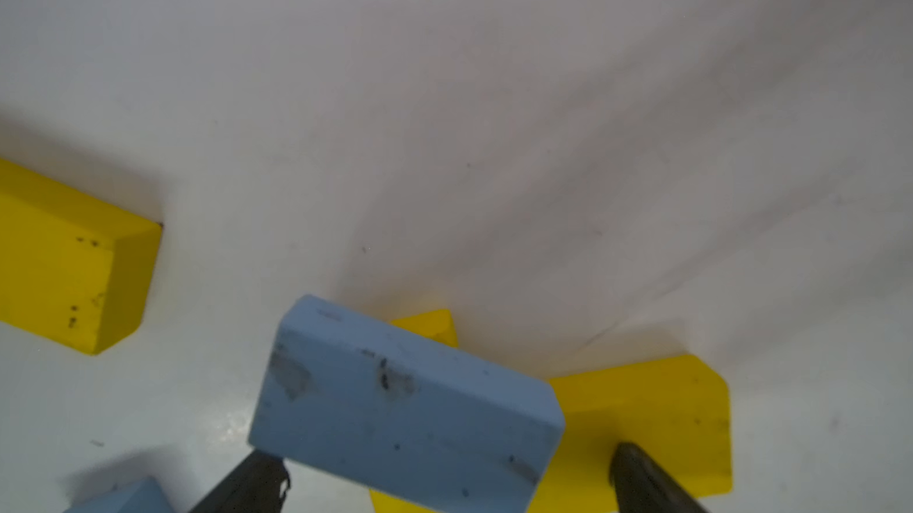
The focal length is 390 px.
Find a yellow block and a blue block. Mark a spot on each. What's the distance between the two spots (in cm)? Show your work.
Yellow block: pixel (12, 244), depth ≈ 8.8 cm
Blue block: pixel (388, 409), depth ≈ 7.3 cm
Difference in the image plane ≈ 9.2 cm
Depth difference = 8.8 - 7.3 = 1.5 cm
Straight-line distance = √(difference in the image plane² + depth difference²) = √(9.2² + 1.5²) = 9.3 cm
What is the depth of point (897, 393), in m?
0.11
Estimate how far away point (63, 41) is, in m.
0.09
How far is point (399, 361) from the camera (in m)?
0.07
